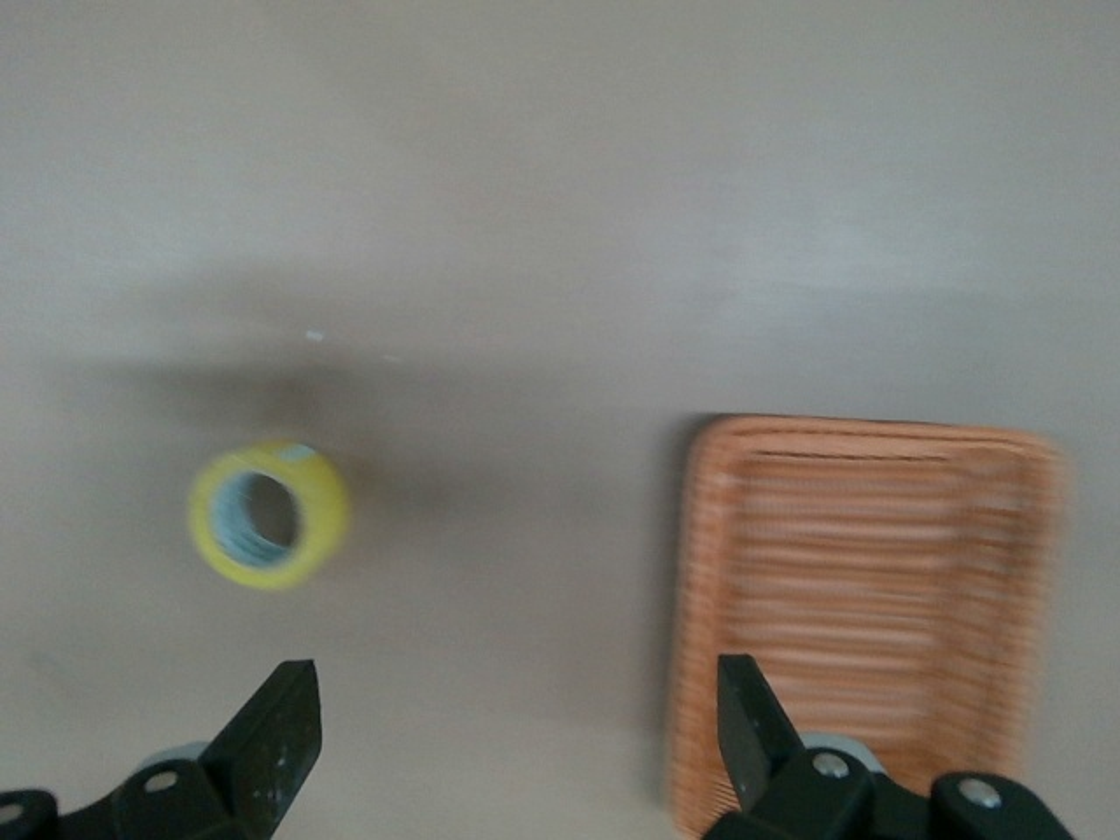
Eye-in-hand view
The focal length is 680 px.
**Question:** How wide does the hand have to open to take the yellow roll near (231, 543)?
**Answer:** ~10.9 cm

**Question:** distance camera the yellow roll near (231, 543)
**Answer:** ~50.2 cm

